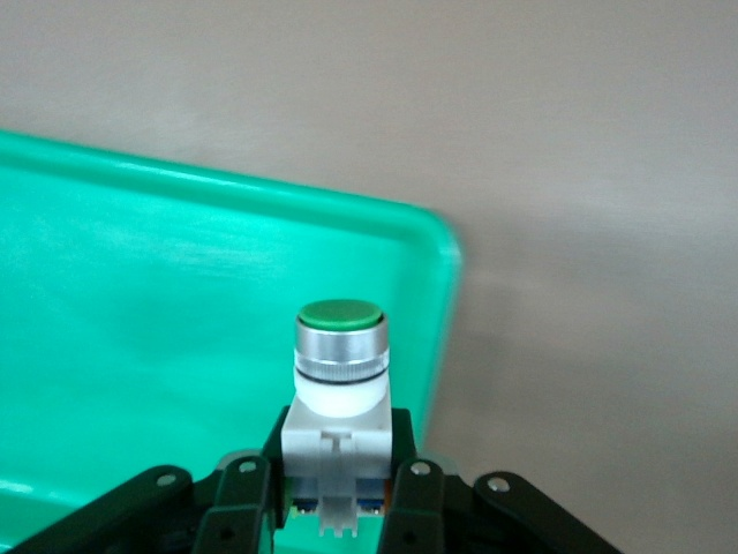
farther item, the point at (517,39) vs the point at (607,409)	The point at (607,409).
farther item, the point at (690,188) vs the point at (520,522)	The point at (690,188).
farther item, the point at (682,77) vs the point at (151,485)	The point at (682,77).
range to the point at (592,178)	250 millimetres.
